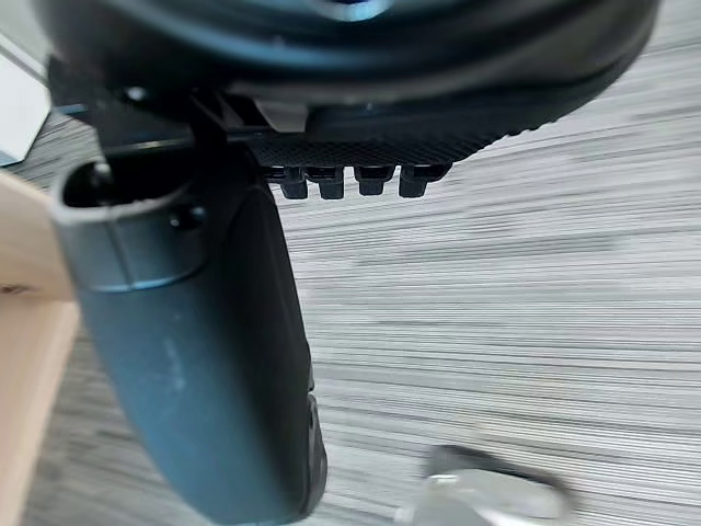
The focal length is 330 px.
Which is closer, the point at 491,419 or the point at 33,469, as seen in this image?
the point at 491,419

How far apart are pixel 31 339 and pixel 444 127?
3.755ft

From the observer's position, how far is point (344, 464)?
0.549 m

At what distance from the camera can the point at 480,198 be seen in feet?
2.029

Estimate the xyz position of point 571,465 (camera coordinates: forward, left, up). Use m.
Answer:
(0.440, -0.286, -0.264)

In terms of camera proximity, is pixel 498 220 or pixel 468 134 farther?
pixel 498 220

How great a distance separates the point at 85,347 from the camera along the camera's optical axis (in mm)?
898

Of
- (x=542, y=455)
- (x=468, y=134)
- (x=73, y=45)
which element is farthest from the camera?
(x=542, y=455)

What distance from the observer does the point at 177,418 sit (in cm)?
5.7

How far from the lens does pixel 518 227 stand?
57.3 cm

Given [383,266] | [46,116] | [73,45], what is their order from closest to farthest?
[73,45]
[383,266]
[46,116]

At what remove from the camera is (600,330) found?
0.480 m

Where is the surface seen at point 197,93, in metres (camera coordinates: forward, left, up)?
(0.050, 0.024, 0.026)

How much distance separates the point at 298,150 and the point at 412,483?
22.27 inches

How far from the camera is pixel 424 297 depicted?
59.3 centimetres

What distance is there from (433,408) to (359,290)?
0.243 meters

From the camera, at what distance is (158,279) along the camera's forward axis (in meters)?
0.048

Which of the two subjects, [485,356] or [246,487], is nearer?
[246,487]

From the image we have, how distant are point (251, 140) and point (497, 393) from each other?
539mm

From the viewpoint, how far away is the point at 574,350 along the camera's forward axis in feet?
1.587

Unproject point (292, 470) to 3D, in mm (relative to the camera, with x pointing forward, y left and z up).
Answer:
(72, 14, -44)

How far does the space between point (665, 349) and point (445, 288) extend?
30.5cm
